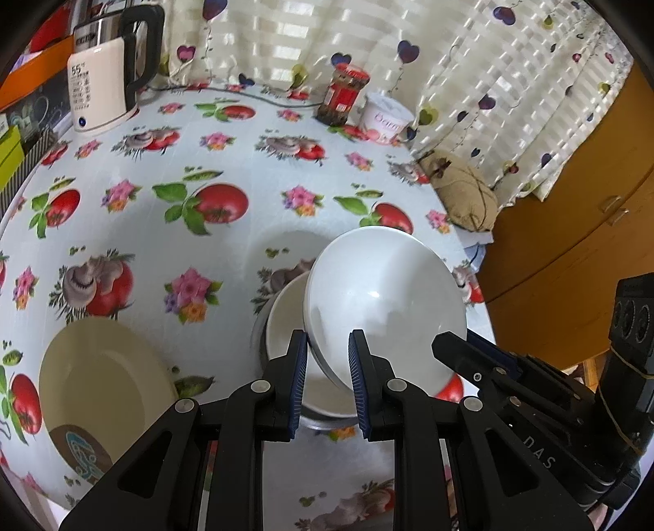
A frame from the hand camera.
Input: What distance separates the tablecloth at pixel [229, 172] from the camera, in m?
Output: Roughly 0.301 m
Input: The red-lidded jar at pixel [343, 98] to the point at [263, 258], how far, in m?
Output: Roughly 0.360 m
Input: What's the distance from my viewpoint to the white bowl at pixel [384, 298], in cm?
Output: Roughly 17.9 cm
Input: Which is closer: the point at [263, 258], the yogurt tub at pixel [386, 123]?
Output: The point at [263, 258]
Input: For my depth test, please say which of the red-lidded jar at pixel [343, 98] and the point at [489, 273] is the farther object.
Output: The point at [489, 273]
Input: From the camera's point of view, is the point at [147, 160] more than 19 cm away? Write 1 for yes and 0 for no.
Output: 1
